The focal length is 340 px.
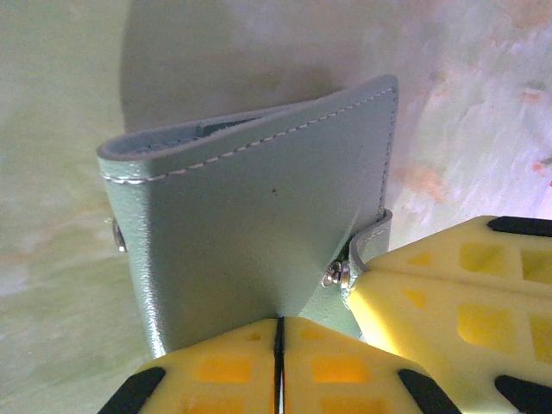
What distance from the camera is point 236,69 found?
6.9cm

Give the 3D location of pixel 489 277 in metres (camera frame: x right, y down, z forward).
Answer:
(0.050, 0.016, 0.078)

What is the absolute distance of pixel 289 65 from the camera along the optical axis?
7.8cm

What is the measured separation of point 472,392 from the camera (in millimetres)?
63

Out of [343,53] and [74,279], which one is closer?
[74,279]

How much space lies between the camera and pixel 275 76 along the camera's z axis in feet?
0.250

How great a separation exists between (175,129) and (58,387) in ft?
0.190

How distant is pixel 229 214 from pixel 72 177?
0.089 ft

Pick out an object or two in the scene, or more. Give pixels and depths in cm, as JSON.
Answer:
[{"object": "card holder", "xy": [251, 234], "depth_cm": 6.9}]

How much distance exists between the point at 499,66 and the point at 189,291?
0.187 meters

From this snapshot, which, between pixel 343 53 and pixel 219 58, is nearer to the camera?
pixel 219 58

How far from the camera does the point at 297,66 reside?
0.260ft

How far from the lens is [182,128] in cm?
6.3

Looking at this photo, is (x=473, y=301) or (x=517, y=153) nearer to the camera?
(x=473, y=301)

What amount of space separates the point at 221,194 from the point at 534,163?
38.8 centimetres

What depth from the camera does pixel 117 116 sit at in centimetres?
5.7

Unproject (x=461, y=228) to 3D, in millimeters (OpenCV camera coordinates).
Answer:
(51, 6, 92)

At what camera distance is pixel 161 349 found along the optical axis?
0.068 m
